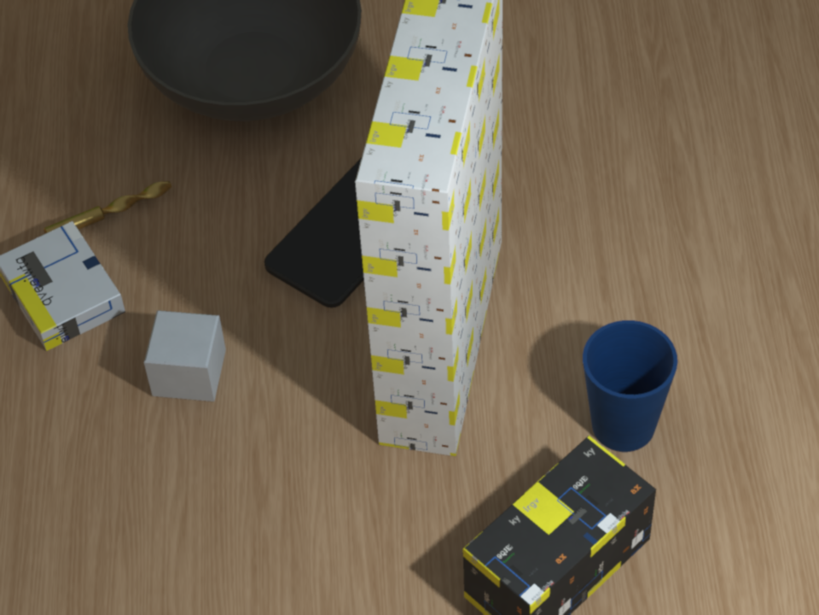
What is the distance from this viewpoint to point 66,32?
5.793ft

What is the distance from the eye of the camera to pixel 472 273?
4.699ft

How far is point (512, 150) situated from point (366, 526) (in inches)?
14.89

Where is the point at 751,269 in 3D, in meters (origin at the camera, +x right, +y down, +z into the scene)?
(0.274, -0.030, 1.585)

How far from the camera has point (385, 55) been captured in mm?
1736

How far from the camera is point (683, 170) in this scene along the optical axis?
5.406 feet

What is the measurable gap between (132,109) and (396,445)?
0.417 meters

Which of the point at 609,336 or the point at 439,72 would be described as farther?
the point at 609,336

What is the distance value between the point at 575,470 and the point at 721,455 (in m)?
0.146

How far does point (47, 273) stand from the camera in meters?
1.576

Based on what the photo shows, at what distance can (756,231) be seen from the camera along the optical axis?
63.28 inches

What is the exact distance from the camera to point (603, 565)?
140.0 centimetres

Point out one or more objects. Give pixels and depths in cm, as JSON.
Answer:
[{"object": "box", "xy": [60, 285], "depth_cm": 156.9}]

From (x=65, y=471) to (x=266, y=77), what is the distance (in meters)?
0.416

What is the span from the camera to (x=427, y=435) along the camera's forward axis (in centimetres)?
147.5

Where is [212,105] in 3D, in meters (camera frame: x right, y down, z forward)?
(-0.163, -0.166, 1.628)

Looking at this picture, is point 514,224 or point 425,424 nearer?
point 425,424
